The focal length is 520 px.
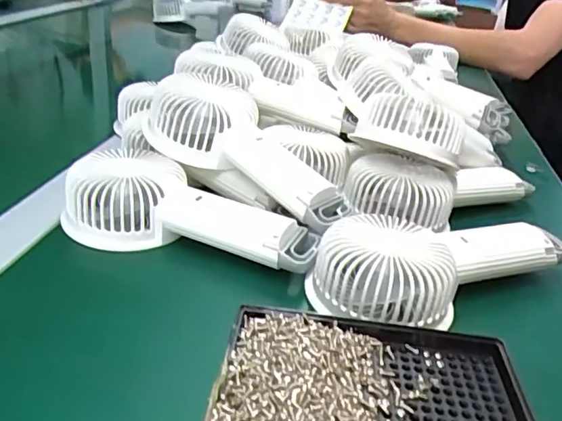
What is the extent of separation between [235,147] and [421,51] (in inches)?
22.44

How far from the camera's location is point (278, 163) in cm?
36.8

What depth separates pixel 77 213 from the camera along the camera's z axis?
341 mm

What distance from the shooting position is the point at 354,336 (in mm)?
264

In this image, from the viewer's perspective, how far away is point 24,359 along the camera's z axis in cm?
37.0

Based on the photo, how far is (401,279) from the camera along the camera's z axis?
0.294 m

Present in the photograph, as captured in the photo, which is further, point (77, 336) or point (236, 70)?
point (236, 70)

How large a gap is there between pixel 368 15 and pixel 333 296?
29.74 inches

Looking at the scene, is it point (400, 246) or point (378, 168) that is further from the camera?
point (378, 168)

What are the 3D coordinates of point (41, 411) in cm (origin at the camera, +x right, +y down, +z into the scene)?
(-16.9, 14.2, 36.6)

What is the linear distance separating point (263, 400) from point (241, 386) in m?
0.012

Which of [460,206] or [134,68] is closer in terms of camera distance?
[460,206]

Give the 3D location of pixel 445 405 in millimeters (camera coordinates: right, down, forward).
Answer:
(75, 89, 237)

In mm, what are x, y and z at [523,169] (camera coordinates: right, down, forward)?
(249, -42, 535)

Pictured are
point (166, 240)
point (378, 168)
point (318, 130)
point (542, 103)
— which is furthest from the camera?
point (542, 103)

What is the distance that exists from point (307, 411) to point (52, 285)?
0.234 meters

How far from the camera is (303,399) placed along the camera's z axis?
0.220 m

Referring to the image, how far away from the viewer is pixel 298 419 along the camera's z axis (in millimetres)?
212

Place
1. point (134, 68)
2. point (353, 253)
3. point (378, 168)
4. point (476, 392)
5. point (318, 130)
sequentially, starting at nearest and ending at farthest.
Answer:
point (476, 392), point (353, 253), point (378, 168), point (318, 130), point (134, 68)

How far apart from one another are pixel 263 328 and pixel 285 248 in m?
0.073

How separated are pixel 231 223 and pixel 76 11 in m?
0.921

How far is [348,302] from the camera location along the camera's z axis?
292 mm

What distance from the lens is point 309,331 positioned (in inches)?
10.14
